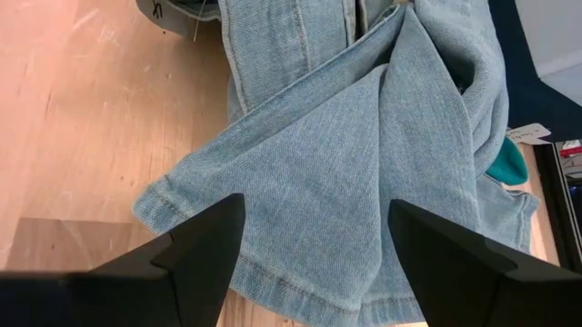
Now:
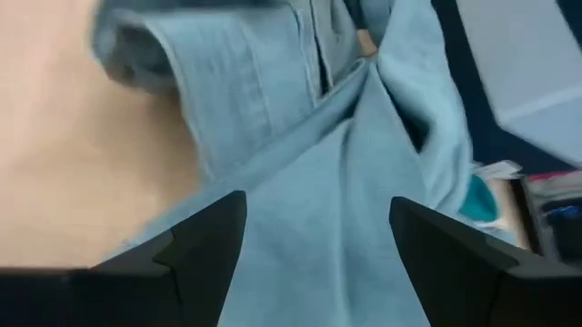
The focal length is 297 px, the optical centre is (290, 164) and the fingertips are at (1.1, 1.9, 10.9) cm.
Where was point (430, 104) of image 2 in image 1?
[473, 45]
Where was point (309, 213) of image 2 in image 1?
[345, 151]
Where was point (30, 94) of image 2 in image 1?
[60, 28]
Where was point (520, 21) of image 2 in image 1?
out of view
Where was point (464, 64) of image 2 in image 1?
[504, 12]
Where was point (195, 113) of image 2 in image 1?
[234, 43]
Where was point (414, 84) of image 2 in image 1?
[455, 25]
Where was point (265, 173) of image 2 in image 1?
[298, 109]
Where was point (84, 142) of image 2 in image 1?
[116, 81]
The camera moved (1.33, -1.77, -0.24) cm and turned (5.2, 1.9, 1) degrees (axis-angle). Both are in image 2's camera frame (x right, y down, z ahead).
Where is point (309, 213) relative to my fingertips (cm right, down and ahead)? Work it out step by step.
Match in image 1: (345, 151)
Lens distortion: small
With the camera's turn undone = (345, 151) rotated by (-5.2, -1.9, -1) degrees = (335, 177)
Disparity in y = 177 - 213 = -36 px
Pixels from centre = 177 - 164 = 13 px
Depth = (focal length · move down - pixels from centre · move ahead) / disparity = (297 · (-1.77) - 13 · (-0.24)) / (-36) = (-525.69 - (-3.12)) / (-36) = -522.57 / (-36) = 14.5 cm
Right of the camera = (x - centre x) · depth / focal length = (309 - 290) · 14.5 / 297 = 0.9 cm
Down from the camera = (y - centre y) · depth / focal length = (213 - 164) · 14.5 / 297 = 2.4 cm
From the fingertips = (right, down, depth) - fingertips = (0.9, 2.4, 14.5) - (1.1, 1.9, 10.9) = (-0.2, 0.5, 3.6) cm
Between the fingers? no
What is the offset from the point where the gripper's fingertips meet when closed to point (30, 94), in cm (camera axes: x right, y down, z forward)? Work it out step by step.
Match in image 1: (60, 28)
Lens distortion: small
With the camera's turn undone = (60, 28) rotated by (-5.2, -1.9, -1) degrees = (50, 60)
Disparity in y = 60 - 94 = -34 px
Pixels from centre = 60 - 164 = -104 px
Depth = (focal length · move down - pixels from centre · move ahead) / disparity = (297 · (-1.77) - (-104) · (-0.24)) / (-34) = (-525.69 - 24.96) / (-34) = -550.65 / (-34) = 16.2 cm
Right of the camera ≈ -14.4 cm
Down from the camera ≈ -3.8 cm
From the fingertips = (right, down, depth) - fingertips = (-14.4, -3.8, 16.2) - (1.1, 1.9, 10.9) = (-15.5, -5.7, 5.3) cm
Between the fingers? no
